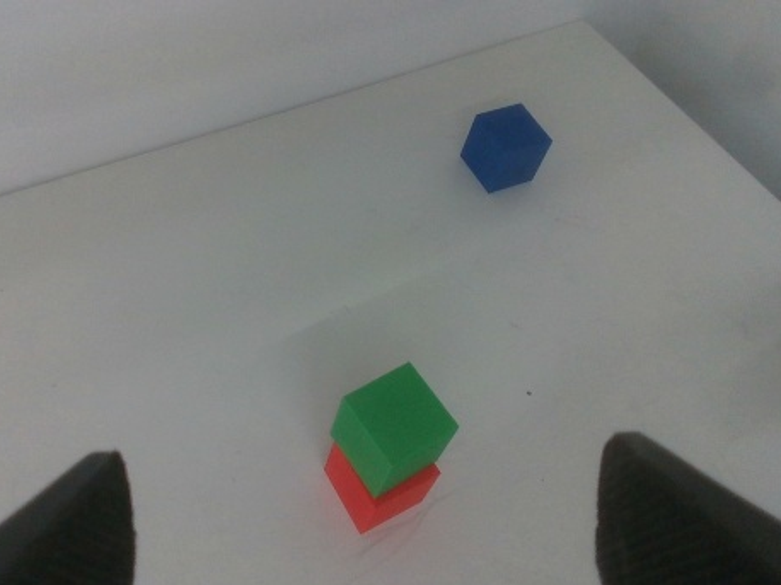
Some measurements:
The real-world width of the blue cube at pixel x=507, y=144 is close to 7.0 centimetres.
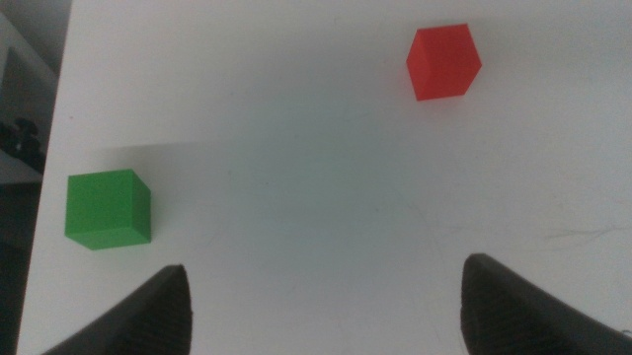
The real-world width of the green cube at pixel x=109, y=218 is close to 6.5 centimetres.
